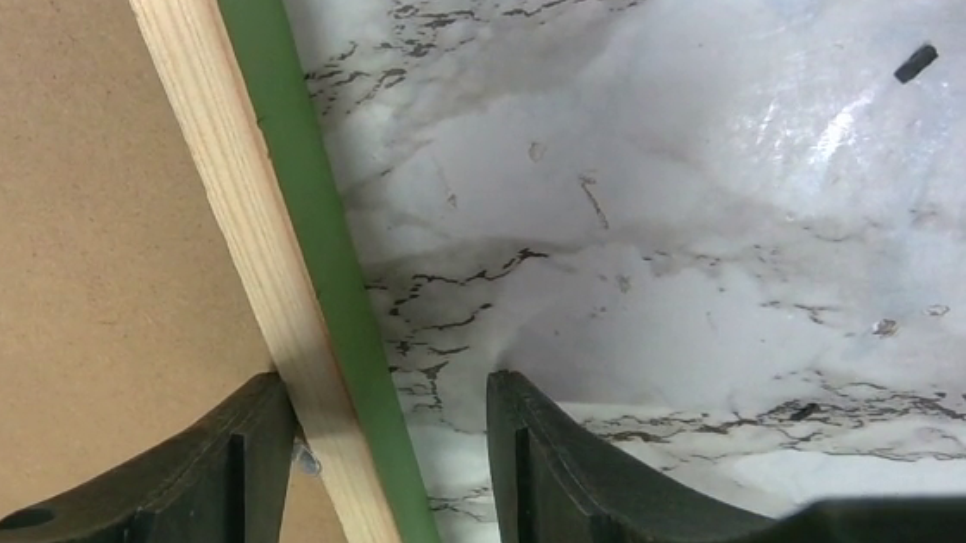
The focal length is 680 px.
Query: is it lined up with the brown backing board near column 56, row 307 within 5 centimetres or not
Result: no
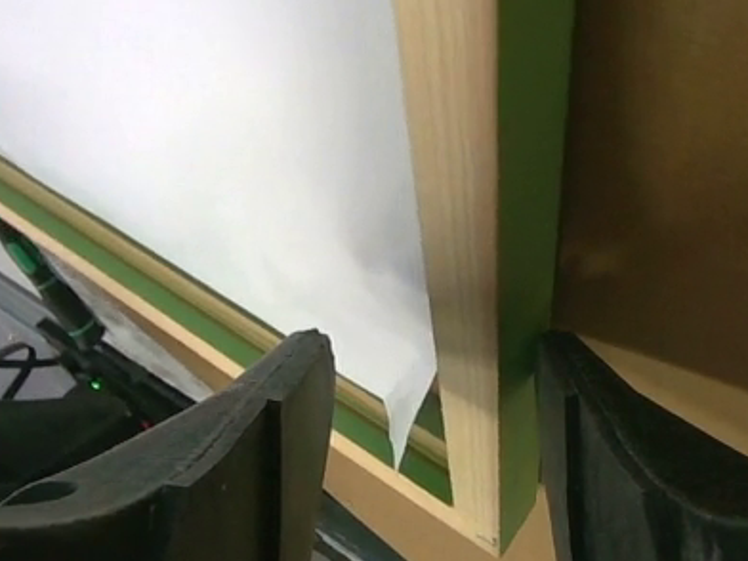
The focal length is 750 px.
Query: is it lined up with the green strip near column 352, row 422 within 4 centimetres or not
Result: no
